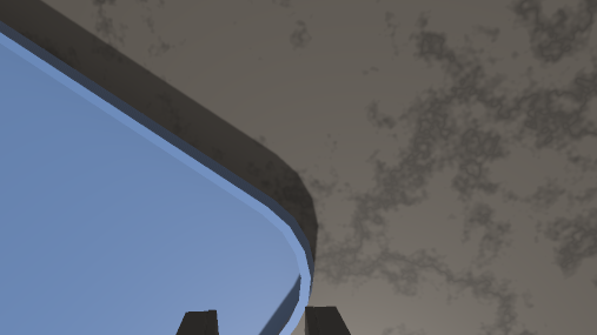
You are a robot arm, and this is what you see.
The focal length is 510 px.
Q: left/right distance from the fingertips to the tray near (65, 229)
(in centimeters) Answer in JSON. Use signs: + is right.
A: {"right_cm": -7.8}
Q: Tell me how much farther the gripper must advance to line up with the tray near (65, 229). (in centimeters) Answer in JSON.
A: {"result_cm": 8.2}
